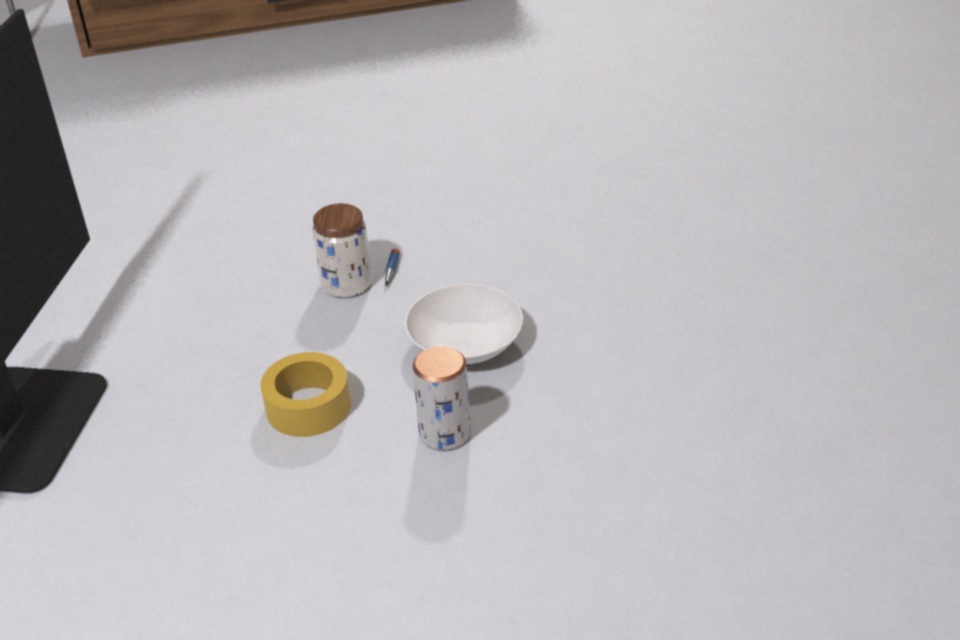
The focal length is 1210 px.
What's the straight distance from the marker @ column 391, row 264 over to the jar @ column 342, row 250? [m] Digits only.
0.11
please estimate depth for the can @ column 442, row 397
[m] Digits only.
1.47
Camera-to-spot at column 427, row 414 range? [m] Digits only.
1.49
